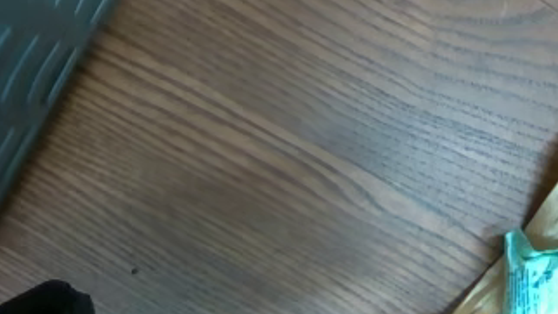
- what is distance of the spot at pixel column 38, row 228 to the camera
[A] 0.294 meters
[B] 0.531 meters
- [A]
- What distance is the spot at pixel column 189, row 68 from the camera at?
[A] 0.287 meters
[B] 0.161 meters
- [A]
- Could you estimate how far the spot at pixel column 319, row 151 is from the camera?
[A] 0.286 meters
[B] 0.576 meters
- [A]
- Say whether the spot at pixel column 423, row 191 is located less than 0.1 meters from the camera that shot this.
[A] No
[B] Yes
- [A]
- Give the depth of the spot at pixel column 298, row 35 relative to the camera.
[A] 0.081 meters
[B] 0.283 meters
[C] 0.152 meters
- [B]
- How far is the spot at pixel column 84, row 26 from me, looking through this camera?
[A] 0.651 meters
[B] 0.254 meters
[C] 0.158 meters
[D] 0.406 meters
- [B]
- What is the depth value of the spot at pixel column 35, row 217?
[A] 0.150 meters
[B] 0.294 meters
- [B]
